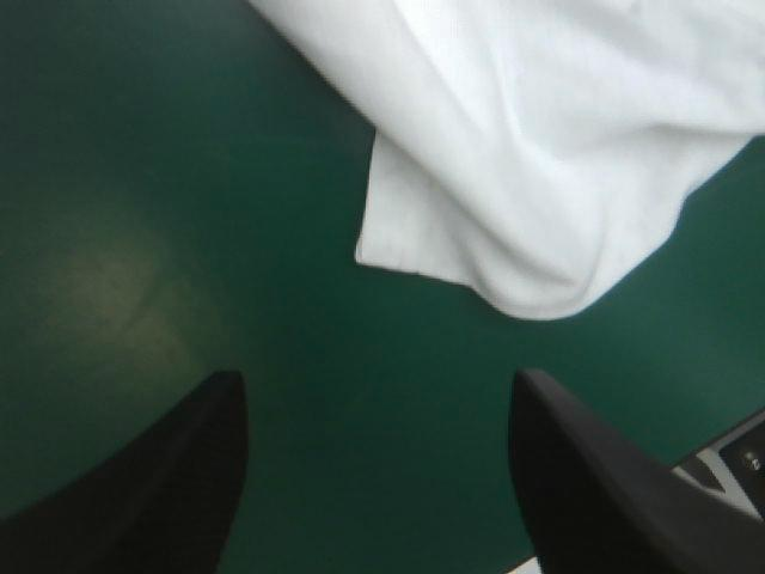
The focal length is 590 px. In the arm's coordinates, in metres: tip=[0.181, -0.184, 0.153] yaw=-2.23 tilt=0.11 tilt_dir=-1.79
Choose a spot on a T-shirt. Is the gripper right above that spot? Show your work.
T-shirt: at (551, 130)
Going straight down, the gripper lands at: (358, 281)
Gap right in the picture ≈ 0.061 m
Gap up in the picture ≈ 0.046 m
Picture right, in the arm's axes = (cos(yaw), sin(yaw)) = (cos(-2.23), sin(-2.23)) = (-0.612, -0.790)
Picture up, in the arm's axes = (-sin(yaw), cos(yaw)) = (0.790, -0.612)
Move = gap right × picture right + gap up × picture up = 0.061 × (-0.612, -0.790) + 0.046 × (0.790, -0.612) = (-0.001, -0.076) m
Target = tip + move = (0.181, -0.184) + (-0.001, -0.076) = (0.180, -0.260) m
Length of the move = √((-0.001)² + (-0.076)²) = 0.076 m
Lined up (within 0.02 m)? 0.076 ≥ 0.02, so no
